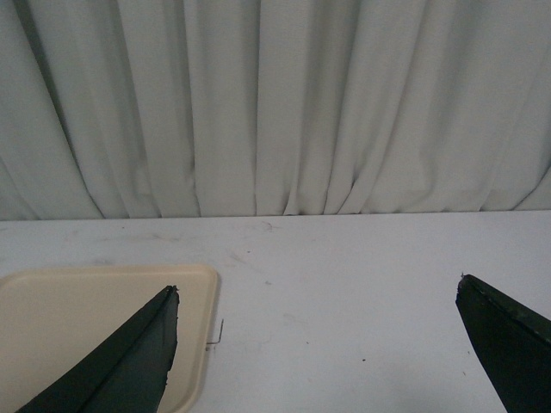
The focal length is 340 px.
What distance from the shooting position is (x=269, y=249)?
1.837 feet

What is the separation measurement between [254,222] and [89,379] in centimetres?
56.5

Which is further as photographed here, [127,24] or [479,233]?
[479,233]

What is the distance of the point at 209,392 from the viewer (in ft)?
1.14

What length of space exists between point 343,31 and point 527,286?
44.6 cm

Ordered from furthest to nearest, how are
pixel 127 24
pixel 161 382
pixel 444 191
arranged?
pixel 444 191 > pixel 127 24 > pixel 161 382

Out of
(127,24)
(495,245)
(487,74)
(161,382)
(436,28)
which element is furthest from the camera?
(495,245)

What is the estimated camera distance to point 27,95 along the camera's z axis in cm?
48.4

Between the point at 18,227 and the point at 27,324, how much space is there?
260mm

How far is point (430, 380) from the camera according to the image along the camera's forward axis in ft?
1.18

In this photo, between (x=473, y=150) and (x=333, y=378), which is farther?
(x=473, y=150)

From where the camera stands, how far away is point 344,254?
0.55 metres

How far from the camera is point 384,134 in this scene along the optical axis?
0.54m

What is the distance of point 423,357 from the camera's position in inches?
15.15

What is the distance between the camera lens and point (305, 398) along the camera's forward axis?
1.129 ft

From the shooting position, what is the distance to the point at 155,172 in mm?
568

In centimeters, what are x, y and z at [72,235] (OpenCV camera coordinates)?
(-35.0, 4.3, 58.6)

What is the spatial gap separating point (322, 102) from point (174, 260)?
335 millimetres

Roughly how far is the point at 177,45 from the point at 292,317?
0.39 metres

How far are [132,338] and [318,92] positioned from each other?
0.50m

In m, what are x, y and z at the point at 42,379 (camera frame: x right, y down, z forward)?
(-0.246, 0.179, 0.358)

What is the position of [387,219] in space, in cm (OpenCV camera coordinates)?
(20.8, 1.7, 63.7)

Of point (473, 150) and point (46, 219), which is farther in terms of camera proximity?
point (46, 219)
